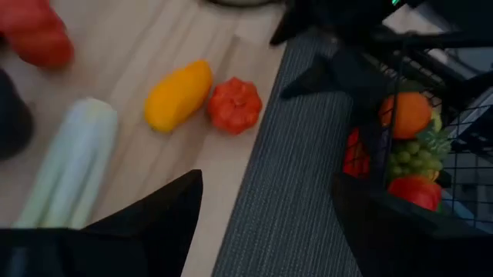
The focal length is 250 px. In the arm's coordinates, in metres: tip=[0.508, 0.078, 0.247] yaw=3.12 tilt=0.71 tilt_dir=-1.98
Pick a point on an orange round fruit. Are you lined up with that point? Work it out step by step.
Orange round fruit: pixel (413, 111)
Spot straight below the gripper: (198, 207)
Gap right in the picture ≈ 0.292 m
Gap up in the picture ≈ 0.137 m
Picture right, in the arm's axes = (cos(yaw), sin(yaw)) = (cos(3.12), sin(3.12)) = (-1.000, 0.022)
Picture up, in the arm's axes = (-sin(yaw), cos(yaw)) = (-0.022, -1.000)
Move = gap right × picture right + gap up × picture up = 0.292 × (-1.000, 0.022) + 0.137 × (-0.022, -1.000) = (-0.295, -0.131) m
New position = tip + move = (0.508, 0.078) + (-0.295, -0.131) = (0.213, -0.053) m
Length of the move = √((-0.295)² + (-0.131)²) = 0.323 m
Lined up (within 0.02 m)? 0.323 ≥ 0.02, so no
